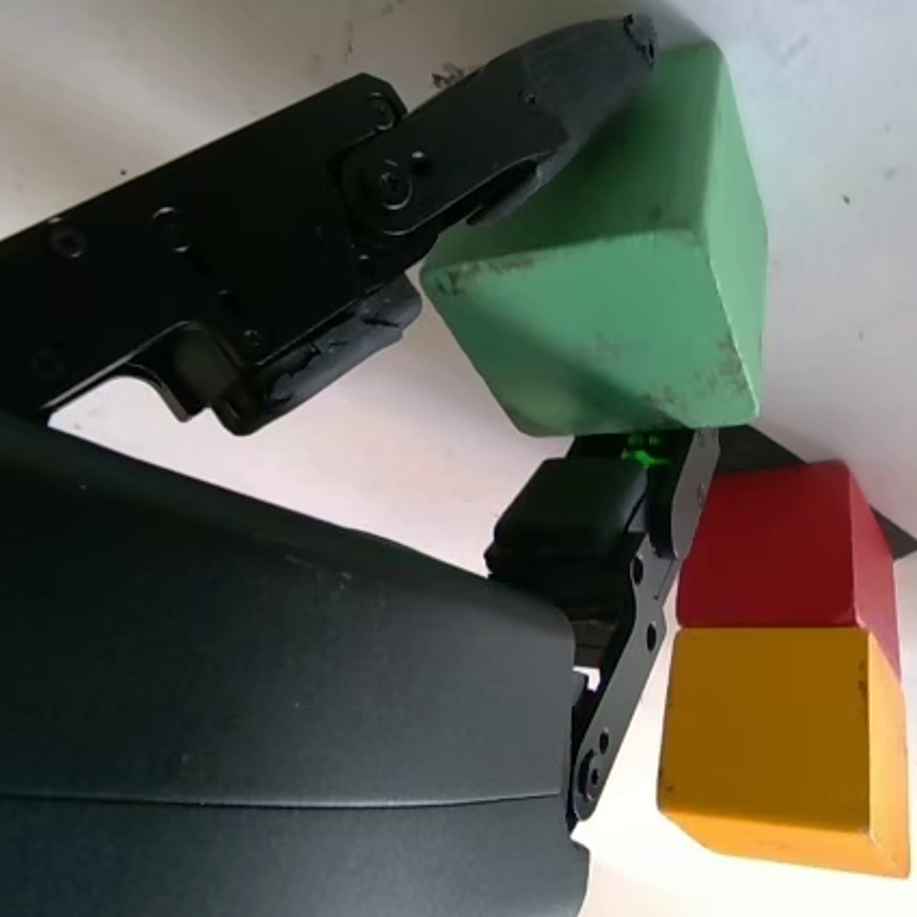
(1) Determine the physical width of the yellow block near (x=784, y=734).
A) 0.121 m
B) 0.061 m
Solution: B
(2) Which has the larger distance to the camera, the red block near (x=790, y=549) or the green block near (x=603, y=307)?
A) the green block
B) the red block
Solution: B
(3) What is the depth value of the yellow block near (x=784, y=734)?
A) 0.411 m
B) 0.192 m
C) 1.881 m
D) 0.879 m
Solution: B
